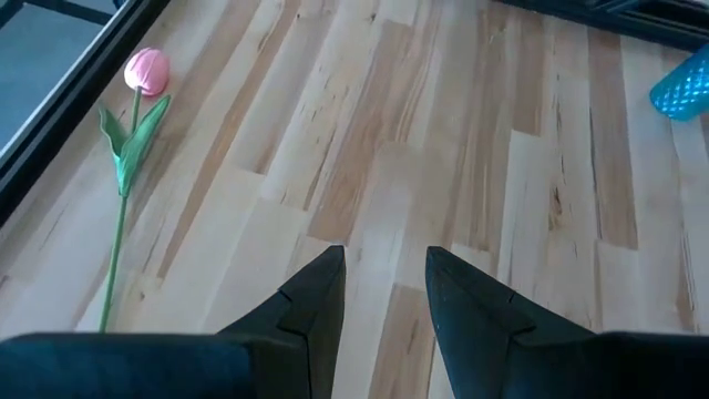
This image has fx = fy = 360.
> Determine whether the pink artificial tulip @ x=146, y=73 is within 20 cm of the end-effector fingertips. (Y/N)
N
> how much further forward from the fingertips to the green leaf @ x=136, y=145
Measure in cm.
about 21.3 cm
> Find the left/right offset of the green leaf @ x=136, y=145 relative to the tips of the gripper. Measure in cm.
left 20.4 cm
